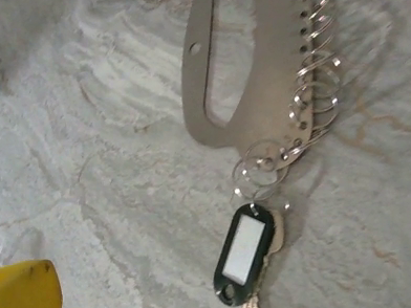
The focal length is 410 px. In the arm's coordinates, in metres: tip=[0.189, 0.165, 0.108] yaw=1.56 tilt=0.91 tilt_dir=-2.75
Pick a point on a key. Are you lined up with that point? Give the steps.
Key: pixel (278, 233)
Going straight down, the gripper lands at: (360, 277)
Error right in the picture ≈ -0.035 m
Error up in the picture ≈ 0.021 m
Picture right, in the arm's axes = (cos(yaw), sin(yaw)) = (cos(1.56), sin(1.56)) = (0.011, 1.000)
Picture up, in the arm's axes = (-sin(yaw), cos(yaw)) = (-1.000, 0.011)
Move = error right × picture right + error up × picture up = -0.035 × (0.011, 1.000) + 0.021 × (-1.000, 0.011) = (-0.021, -0.035) m
New position = tip + move = (0.189, 0.165) + (-0.021, -0.035) = (0.168, 0.130) m
Length of the move = √((-0.021)² + (-0.035)²) = 0.041 m
Lined up (within 0.02 m)? 0.041 ≥ 0.02, so no
